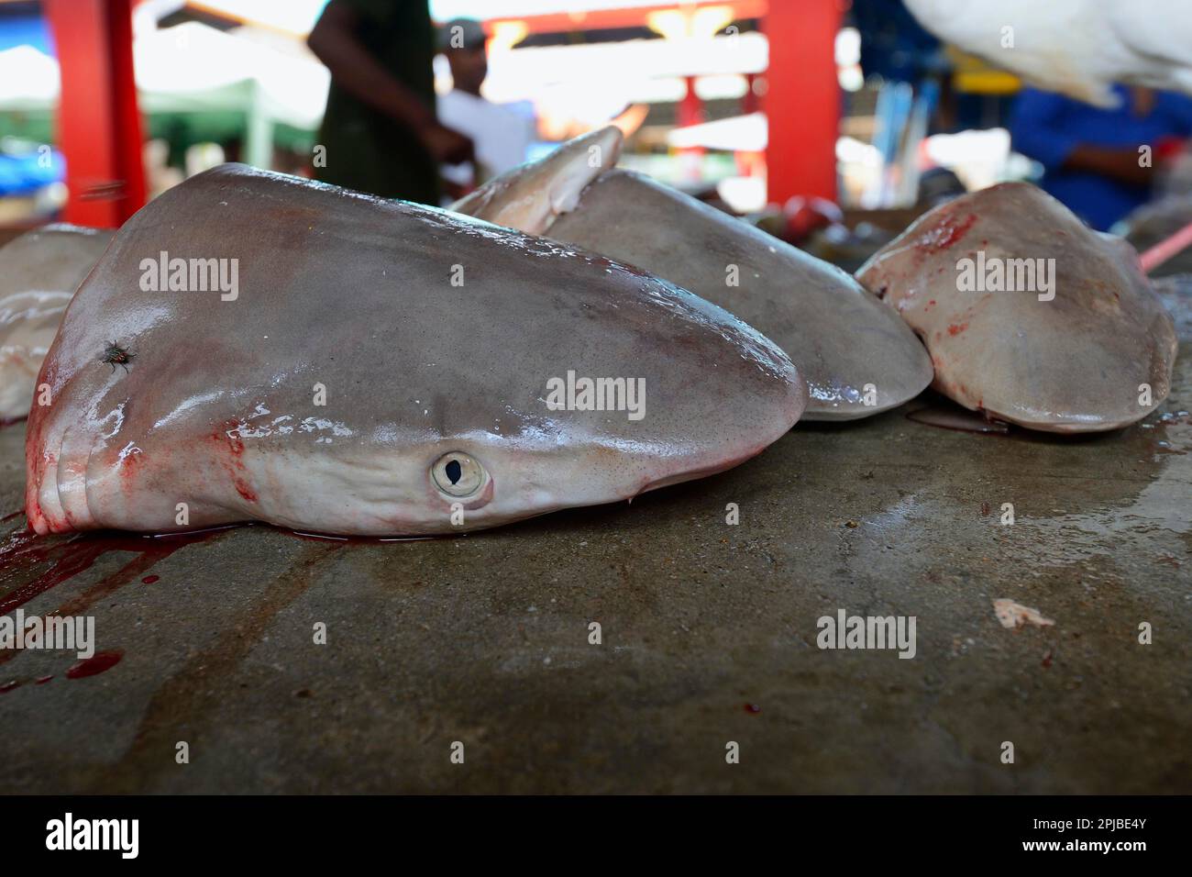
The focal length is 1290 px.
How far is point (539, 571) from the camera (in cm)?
145.9
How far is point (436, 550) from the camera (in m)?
1.519
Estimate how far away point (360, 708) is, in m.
1.217
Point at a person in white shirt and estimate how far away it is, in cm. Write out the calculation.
Position in the image: (477, 111)
Endpoints: (458, 18), (491, 178)
Apparent span = √((491 - 458)² + (178 - 18)²) = 163 px
Actual span ≈ 52.0 cm
Distance = focal length × actual span / apparent span = 1290 × 52.0 / 163 = 411.5 cm
